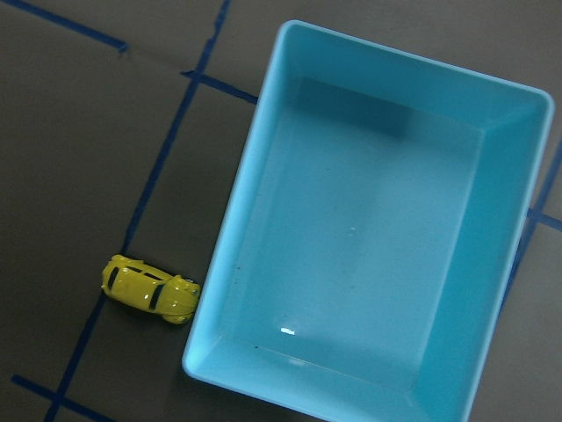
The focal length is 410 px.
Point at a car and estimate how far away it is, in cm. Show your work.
Location: (132, 281)
Endpoints: (141, 309), (157, 269)
Size in the image = √((157 - 141)² + (309 - 269)²) = 43 px
Actual size ≈ 4.4 cm
Distance from the camera = focal length × actual size / size in the image = 410 × 4.4 / 43 = 42.0 cm
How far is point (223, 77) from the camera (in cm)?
46.0
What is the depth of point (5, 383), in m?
0.46
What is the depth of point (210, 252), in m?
0.46
